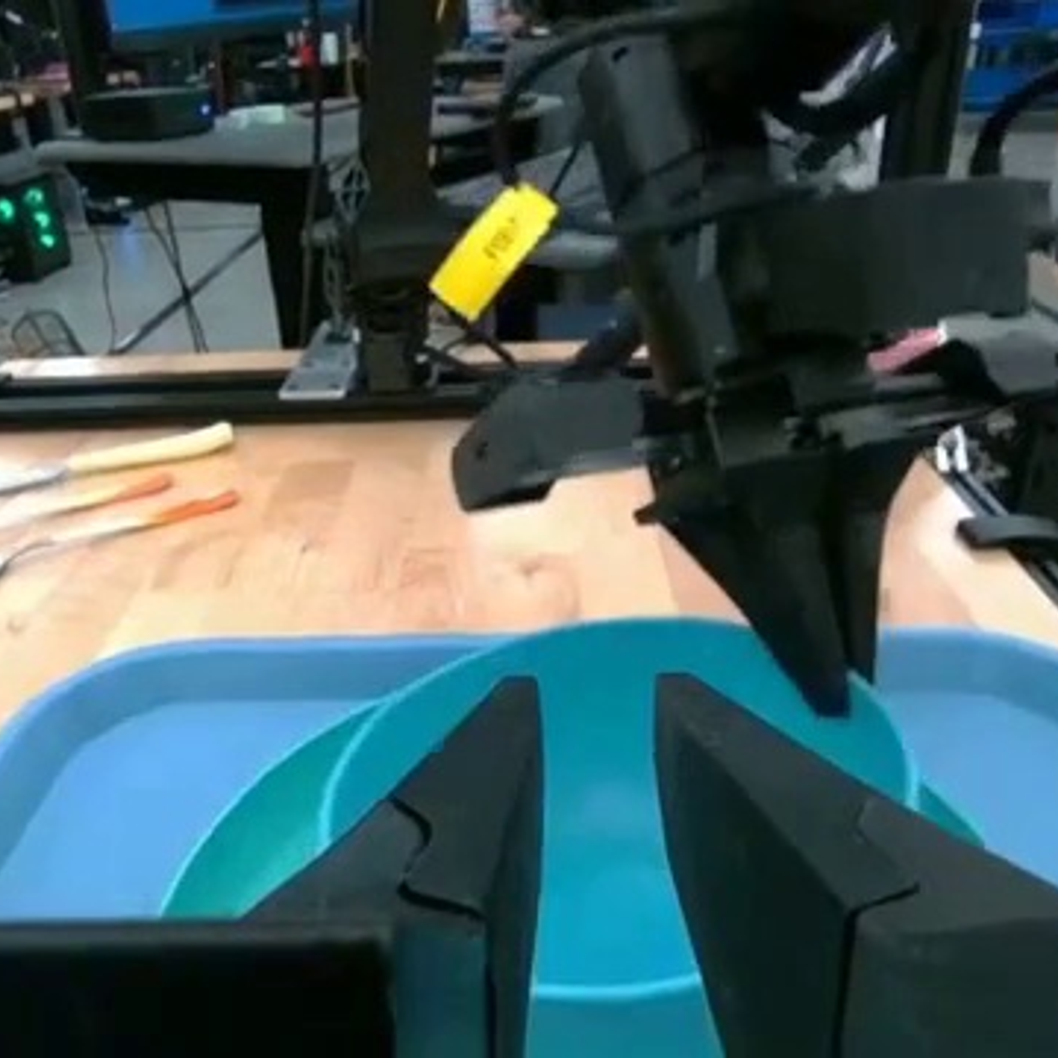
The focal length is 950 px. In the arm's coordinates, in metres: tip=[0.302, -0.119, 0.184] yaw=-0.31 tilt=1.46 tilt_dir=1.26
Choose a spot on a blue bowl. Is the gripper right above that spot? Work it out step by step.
Blue bowl: pixel (618, 1000)
Spot straight below the gripper: below the image
Offset right in the image ≈ 0.014 m
Offset up in the image ≈ 0.035 m
Image right, in the arm's axes = (cos(yaw), sin(yaw)) = (cos(-0.31), sin(-0.31)) = (0.952, -0.305)
Image up, in the arm's axes = (-sin(yaw), cos(yaw)) = (0.305, 0.952)
Move = offset right × image right + offset up × image up = 0.014 × (0.952, -0.305) + 0.035 × (0.305, 0.952) = (0.024, 0.029) m
New position = tip + move = (0.302, -0.119) + (0.024, 0.029) = (0.326, -0.090) m
Length of the move = √(0.024² + 0.029²) = 0.038 m
Lined up (within 0.02 m)? 0.038 ≥ 0.02, so no
